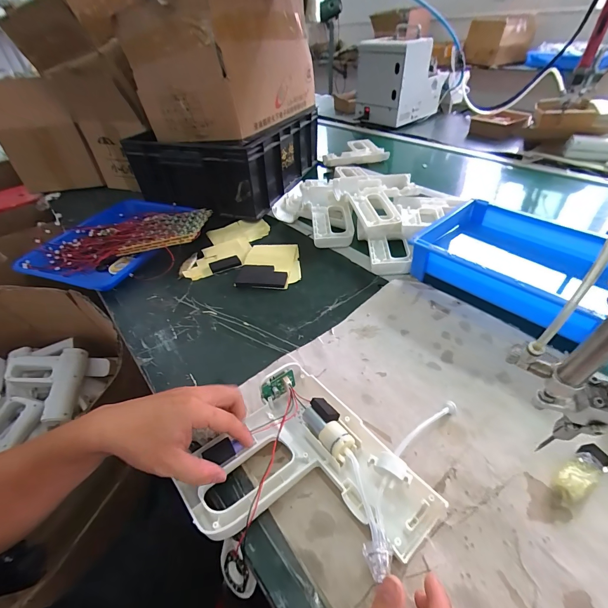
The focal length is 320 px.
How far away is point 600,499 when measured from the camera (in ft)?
1.01

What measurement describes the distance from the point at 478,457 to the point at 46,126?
133.9 centimetres

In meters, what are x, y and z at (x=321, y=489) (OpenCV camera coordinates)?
(0.017, 0.190, 0.326)

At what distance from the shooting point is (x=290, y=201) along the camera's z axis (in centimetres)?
82.8

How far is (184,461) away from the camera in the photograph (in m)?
0.29

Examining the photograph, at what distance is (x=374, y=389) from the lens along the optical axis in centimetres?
41.4

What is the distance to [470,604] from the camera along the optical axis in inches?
10.17

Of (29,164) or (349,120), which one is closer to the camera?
(29,164)

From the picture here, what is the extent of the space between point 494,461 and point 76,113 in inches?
48.89

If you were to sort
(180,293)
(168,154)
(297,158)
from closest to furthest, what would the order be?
(180,293) < (168,154) < (297,158)

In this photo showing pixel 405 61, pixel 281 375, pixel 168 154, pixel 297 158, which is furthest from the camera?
pixel 405 61

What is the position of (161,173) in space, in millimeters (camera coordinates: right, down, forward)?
(-357, -326, 800)

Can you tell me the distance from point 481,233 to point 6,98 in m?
1.34

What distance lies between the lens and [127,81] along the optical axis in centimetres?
78.2

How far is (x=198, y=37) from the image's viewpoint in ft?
1.93

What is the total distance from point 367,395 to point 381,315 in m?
0.15

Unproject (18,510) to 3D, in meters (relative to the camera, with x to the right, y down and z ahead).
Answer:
(-0.255, 0.184, 0.285)

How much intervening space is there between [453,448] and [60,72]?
120.3 centimetres

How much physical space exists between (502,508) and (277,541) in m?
0.21

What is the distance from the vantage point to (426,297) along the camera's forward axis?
1.726 feet

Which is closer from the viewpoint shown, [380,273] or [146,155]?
[380,273]

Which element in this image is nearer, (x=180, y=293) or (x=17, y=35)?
(x=180, y=293)

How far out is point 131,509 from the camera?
0.69m
